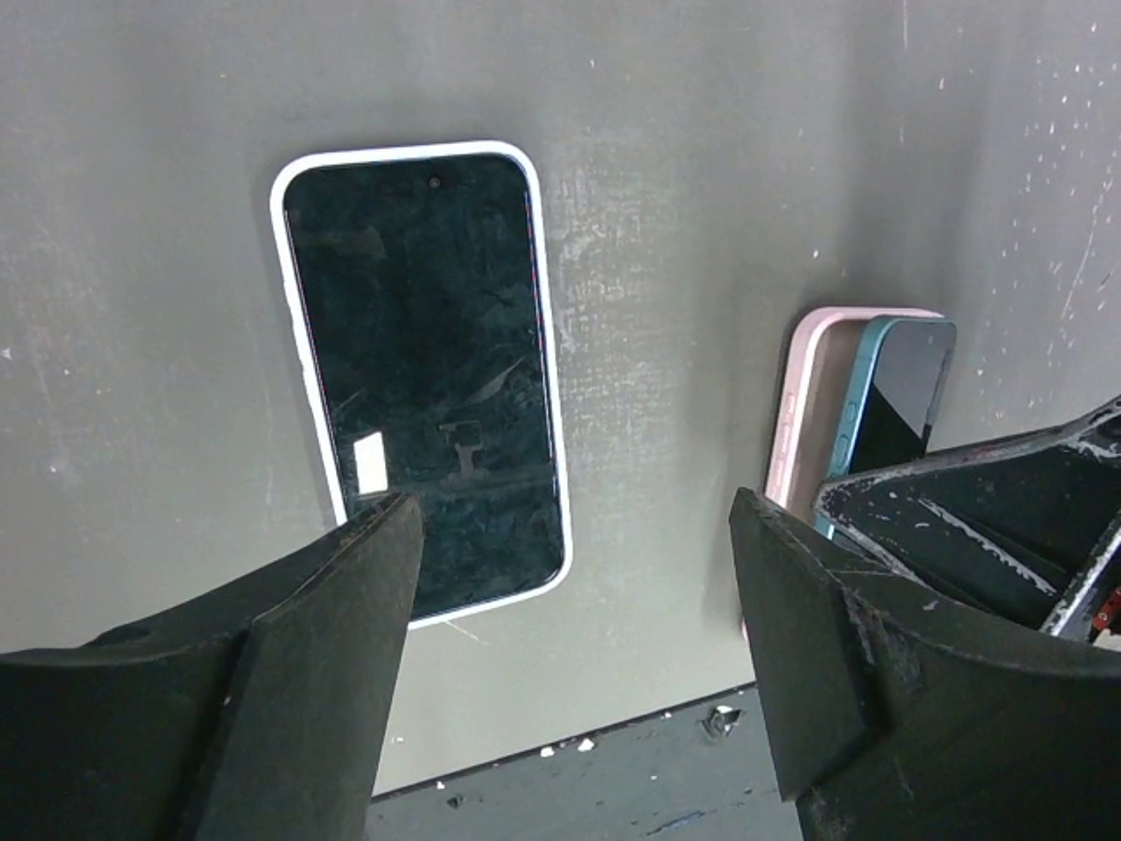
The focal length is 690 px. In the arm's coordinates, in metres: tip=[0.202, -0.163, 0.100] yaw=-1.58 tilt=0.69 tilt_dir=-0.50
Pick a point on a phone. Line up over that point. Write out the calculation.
Phone: at (410, 246)
Spot straight below the gripper: (488, 422)
Offset right in the picture ≈ -0.021 m
Offset up in the picture ≈ 0.055 m
Picture right, in the arm's axes = (cos(yaw), sin(yaw)) = (cos(-1.58), sin(-1.58)) = (-0.009, -1.000)
Picture up, in the arm's axes = (-sin(yaw), cos(yaw)) = (1.000, -0.009)
Move = offset right * picture right + offset up * picture up = -0.021 * (-0.009, -1.000) + 0.055 * (1.000, -0.009) = (0.055, 0.021) m
Goal = tip + move = (0.202, -0.163) + (0.055, 0.021) = (0.257, -0.142) m
Distance to move = sqrt(0.055^2 + 0.021^2) = 0.059 m
Lined up already (within 0.02 m)? 0.059 >= 0.02, so no
